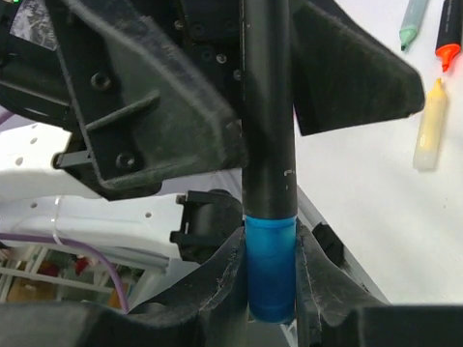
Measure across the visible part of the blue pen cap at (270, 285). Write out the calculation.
Physical size ≈ 3.1 cm
Edges: (270, 219), (270, 322)
Apparent size = 322 - 219 = 103 px
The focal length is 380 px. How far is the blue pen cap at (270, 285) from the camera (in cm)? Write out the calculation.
Distance = focal length · physical size / apparent size = 380 · 3.1 / 103 = 11.4 cm
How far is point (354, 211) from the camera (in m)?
0.45
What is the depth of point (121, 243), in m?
0.42
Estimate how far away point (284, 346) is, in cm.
45.3
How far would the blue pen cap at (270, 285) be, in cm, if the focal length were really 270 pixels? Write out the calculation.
Distance = focal length · physical size / apparent size = 270 · 3.1 / 103 = 8.1 cm
